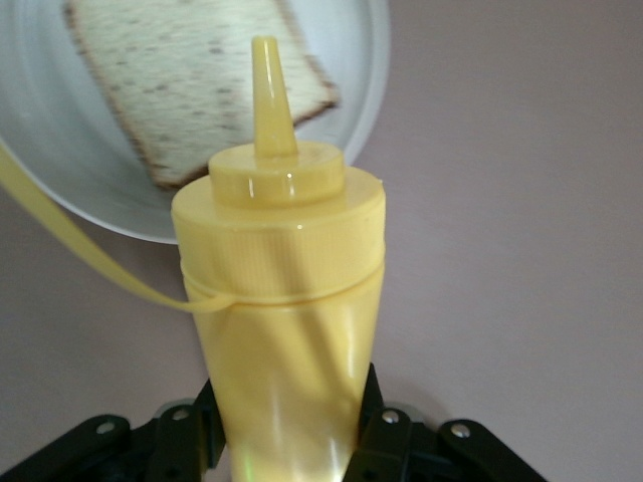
The scene depth at the point at (234, 184) is 82 mm.
Between the point at (554, 199) and the point at (362, 248), the one closer to the camera is the point at (362, 248).
Of the point at (590, 172) and the point at (94, 66), the more remote from the camera is the point at (590, 172).
The camera sees the point at (29, 304) at a depth of 225 mm.
The point at (190, 156) and the point at (29, 304) sit about 133 mm from each other.
The z-distance from the camera to the point at (190, 156) is 204 mm.
